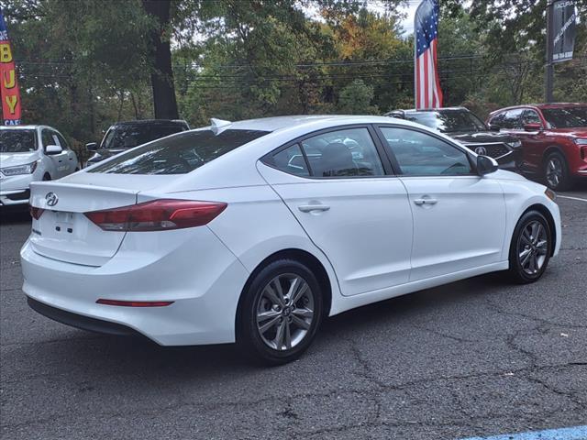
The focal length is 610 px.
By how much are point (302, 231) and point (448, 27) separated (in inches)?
1780

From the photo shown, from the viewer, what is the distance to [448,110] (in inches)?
479

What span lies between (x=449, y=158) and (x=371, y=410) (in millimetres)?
2532

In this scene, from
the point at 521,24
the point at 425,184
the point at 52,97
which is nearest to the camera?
the point at 425,184

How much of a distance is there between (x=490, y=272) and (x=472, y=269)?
53 centimetres

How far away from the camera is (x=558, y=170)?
1216 cm

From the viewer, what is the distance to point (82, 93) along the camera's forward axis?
38.7 metres

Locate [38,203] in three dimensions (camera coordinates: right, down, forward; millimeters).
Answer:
(-1718, -115, 4086)

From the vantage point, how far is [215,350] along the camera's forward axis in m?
4.30

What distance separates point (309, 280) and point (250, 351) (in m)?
0.60

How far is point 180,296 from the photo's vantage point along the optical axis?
11.4 ft

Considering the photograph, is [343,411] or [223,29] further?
[223,29]

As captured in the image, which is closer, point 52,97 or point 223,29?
point 223,29

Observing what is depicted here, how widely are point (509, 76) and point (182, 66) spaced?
32196 mm

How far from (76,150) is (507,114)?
27.8 m

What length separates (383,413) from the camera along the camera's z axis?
327 centimetres

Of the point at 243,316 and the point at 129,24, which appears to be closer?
the point at 243,316

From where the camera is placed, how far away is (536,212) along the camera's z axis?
5.59 meters

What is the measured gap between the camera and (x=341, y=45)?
19.5 meters

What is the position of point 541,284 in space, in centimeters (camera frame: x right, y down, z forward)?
(229, 60, 559)

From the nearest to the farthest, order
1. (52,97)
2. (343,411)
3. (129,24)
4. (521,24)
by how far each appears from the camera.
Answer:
(343,411) < (129,24) < (521,24) < (52,97)

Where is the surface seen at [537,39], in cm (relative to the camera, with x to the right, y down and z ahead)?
(897, -661, 2222)

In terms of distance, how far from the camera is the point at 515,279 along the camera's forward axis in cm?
551
